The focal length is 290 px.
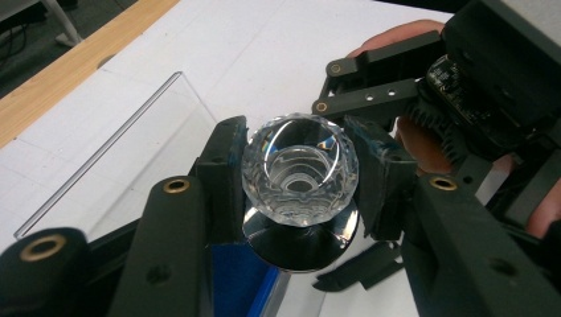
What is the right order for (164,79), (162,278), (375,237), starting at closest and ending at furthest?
(162,278) → (375,237) → (164,79)

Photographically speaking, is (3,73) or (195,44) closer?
(195,44)

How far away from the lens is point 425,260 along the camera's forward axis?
7.1cm

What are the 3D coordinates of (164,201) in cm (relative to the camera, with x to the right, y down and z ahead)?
(-2.9, 1.1, 7.1)

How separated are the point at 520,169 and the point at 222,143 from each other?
0.125 metres

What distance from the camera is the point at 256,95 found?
32.1 cm

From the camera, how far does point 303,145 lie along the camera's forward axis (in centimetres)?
10.1

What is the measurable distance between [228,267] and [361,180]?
0.472ft

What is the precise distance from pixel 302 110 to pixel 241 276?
18.0 cm

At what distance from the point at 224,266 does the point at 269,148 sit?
13.8 centimetres

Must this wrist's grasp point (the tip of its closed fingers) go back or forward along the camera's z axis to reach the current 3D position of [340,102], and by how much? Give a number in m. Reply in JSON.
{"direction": "forward", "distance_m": 0.035}

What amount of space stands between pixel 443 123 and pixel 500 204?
0.135 ft

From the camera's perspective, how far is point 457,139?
0.414ft

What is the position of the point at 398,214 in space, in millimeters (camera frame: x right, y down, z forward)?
(35, 16, 85)

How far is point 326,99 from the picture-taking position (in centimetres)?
14.6

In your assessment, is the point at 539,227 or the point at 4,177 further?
the point at 4,177

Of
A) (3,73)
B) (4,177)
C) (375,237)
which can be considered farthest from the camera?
(3,73)

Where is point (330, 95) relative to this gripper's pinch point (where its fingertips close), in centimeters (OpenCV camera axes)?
(2.2, -3.0, 4.8)

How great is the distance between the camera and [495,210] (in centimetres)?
11.3

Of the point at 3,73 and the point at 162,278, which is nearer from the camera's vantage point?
the point at 162,278

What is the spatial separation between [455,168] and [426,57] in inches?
2.26

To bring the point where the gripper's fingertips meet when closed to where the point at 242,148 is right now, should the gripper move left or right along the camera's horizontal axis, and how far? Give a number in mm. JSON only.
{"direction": "left", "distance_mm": 18}

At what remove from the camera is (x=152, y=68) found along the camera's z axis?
1.155 feet

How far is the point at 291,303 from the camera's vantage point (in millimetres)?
204

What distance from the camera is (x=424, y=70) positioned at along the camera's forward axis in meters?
0.146

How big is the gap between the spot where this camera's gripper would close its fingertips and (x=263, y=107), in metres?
0.211

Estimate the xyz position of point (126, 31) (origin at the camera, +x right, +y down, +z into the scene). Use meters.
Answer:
(-0.230, -0.191, 0.424)
